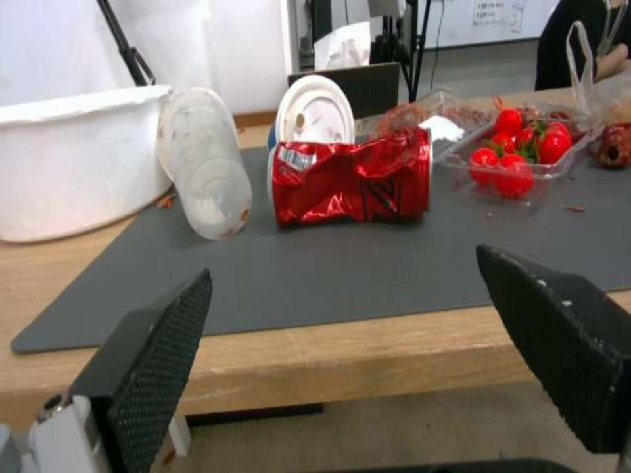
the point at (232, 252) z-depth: 27 cm
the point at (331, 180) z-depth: 27 cm
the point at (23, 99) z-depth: 75 cm
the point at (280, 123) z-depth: 32 cm
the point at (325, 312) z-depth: 19 cm
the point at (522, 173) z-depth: 27 cm
